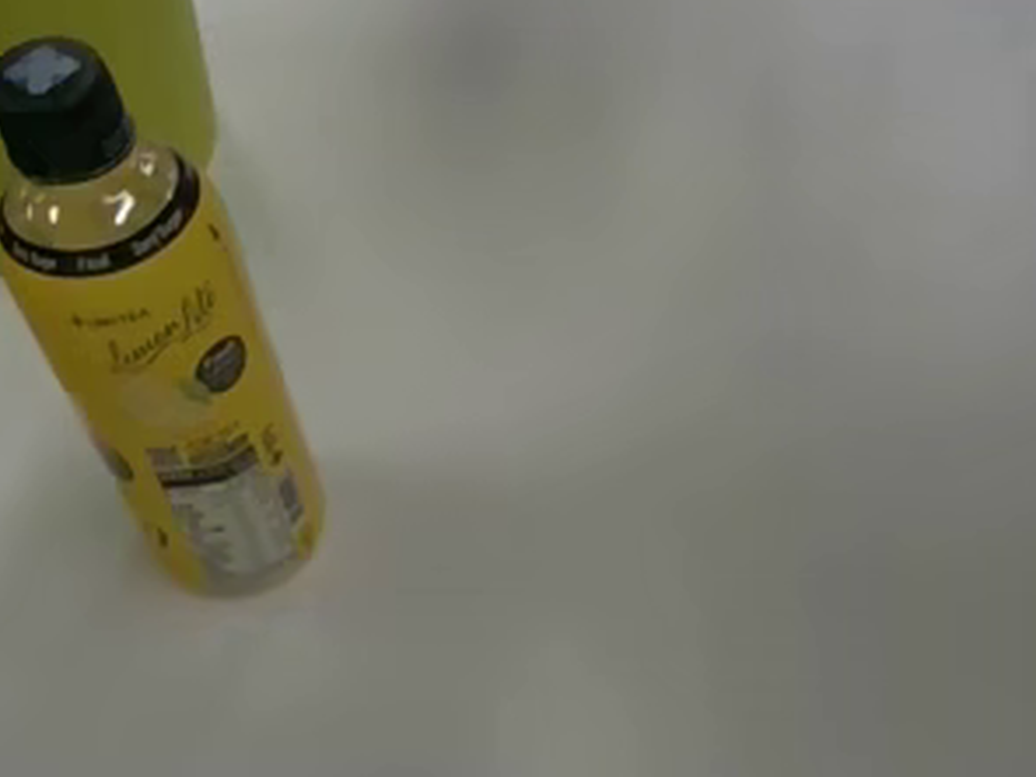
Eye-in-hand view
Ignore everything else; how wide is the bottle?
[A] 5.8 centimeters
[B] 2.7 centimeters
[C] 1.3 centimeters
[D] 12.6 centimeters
[A] 5.8 centimeters
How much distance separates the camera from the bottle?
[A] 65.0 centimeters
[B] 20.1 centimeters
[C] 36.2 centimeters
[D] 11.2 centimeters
[C] 36.2 centimeters
